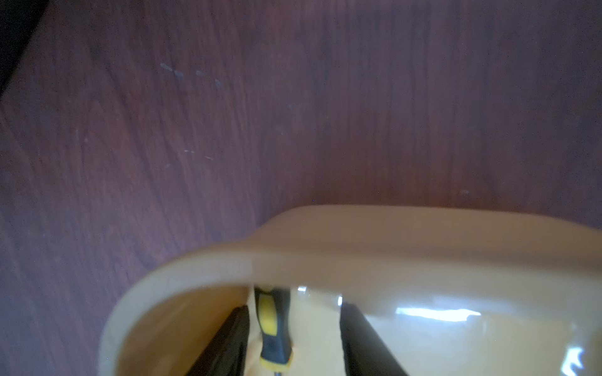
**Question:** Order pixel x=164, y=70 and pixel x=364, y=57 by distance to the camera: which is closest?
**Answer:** That's pixel x=364, y=57.

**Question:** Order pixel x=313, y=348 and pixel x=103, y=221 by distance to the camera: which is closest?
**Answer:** That's pixel x=313, y=348.

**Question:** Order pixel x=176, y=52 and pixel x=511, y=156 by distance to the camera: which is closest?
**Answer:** That's pixel x=511, y=156.

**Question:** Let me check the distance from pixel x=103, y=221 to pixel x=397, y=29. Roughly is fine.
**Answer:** ~19 cm

